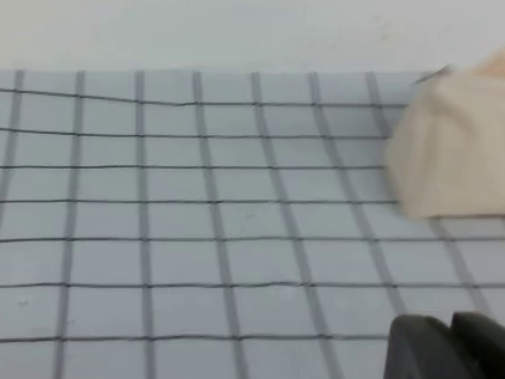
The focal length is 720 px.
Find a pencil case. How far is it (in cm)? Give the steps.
Pixel: (482, 145)
Edge pixels: (466, 69), (466, 215)
Span in pixels = 215 − 69 = 146 px
True span ≈ 9.2 cm
Depth = focal length × true span ÷ span in pixels = 720 × 9.2 ÷ 146 = 45.4 cm
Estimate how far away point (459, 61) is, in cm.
58.9
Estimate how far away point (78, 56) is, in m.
0.573
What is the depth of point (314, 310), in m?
0.407
